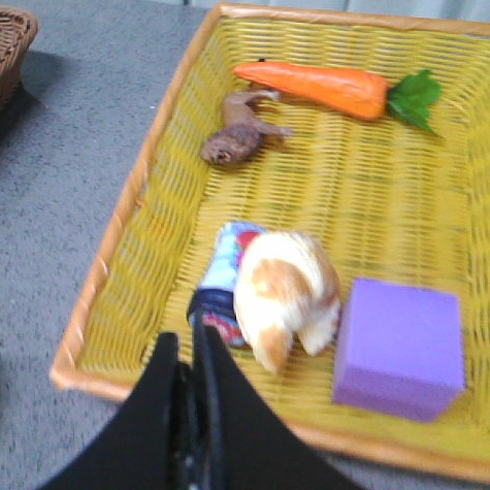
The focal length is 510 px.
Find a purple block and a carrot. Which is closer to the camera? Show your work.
Purple block: pixel (400, 346), depth ≈ 28.3 cm
Carrot: pixel (361, 93), depth ≈ 44.9 cm
Depths: 28.3 < 44.9
Answer: purple block
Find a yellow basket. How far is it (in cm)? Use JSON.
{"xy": [406, 205], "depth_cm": 42.1}
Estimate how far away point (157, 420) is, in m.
0.077
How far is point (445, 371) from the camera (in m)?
0.273
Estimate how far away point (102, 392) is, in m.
0.277
